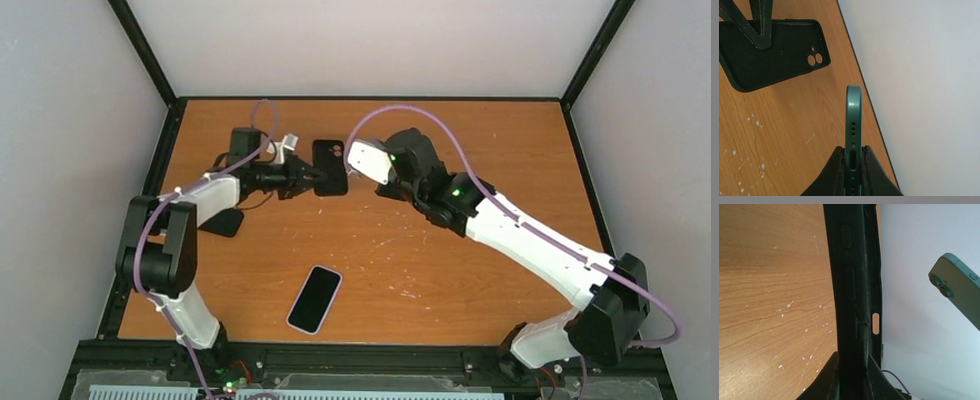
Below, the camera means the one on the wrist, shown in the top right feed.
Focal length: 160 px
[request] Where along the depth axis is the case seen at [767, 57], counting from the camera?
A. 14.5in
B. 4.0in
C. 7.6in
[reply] C
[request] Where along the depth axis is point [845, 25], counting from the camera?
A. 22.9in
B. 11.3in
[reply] A
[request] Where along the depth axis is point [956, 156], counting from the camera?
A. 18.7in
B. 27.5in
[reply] A
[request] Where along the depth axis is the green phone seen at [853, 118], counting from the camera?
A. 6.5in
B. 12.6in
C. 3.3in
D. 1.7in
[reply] C
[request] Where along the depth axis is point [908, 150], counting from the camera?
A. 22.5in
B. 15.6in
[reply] A
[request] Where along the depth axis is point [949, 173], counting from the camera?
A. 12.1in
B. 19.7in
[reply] B
